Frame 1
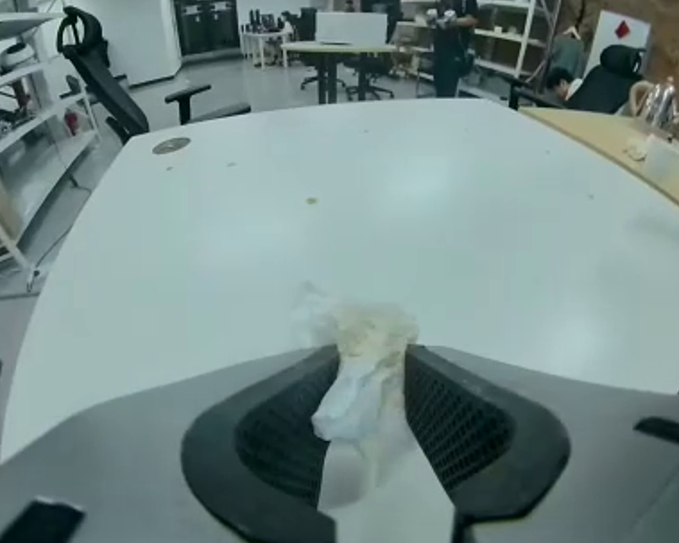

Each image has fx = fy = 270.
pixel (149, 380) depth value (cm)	14.1
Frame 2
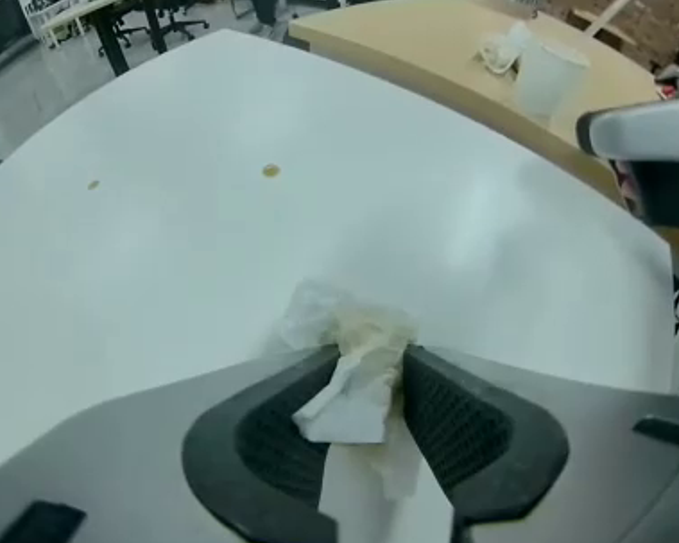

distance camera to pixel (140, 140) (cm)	18.3
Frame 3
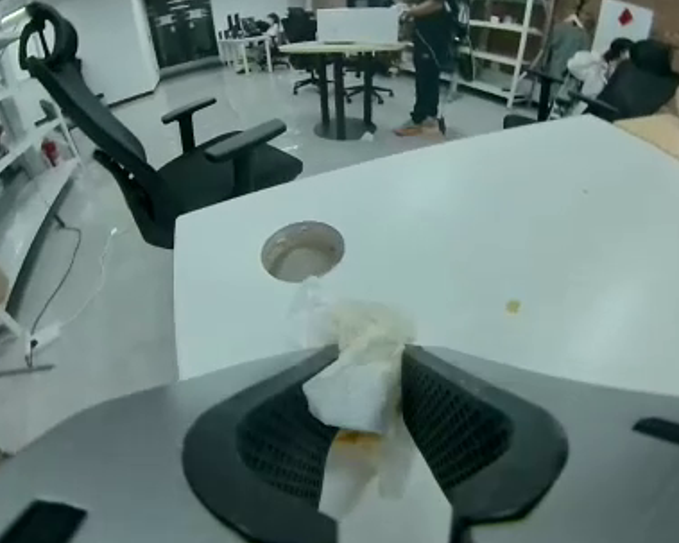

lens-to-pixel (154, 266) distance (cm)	127.8
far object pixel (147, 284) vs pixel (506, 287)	pixel (147, 284)
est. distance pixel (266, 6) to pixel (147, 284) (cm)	672.1
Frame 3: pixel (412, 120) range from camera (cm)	220.7
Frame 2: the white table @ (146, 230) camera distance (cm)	14.9
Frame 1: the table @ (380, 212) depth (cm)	23.8
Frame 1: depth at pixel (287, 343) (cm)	16.0
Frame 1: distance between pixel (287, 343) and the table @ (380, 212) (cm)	14.0
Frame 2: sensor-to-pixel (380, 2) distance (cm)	38.5
